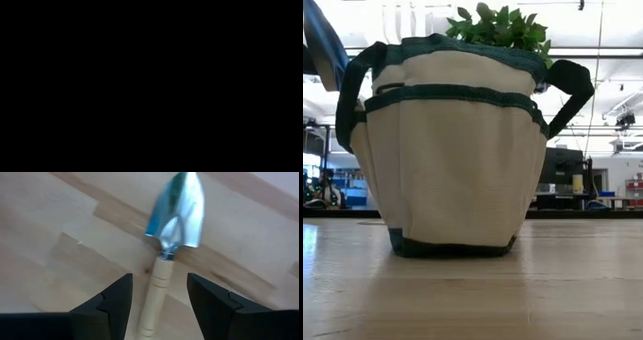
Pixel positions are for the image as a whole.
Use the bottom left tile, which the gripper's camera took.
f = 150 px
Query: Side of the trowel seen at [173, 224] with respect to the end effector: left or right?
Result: Right, that's it.
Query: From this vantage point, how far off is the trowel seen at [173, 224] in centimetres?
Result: Approximately 13.4 cm.
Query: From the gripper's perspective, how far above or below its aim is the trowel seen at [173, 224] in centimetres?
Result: About 3.4 cm up.
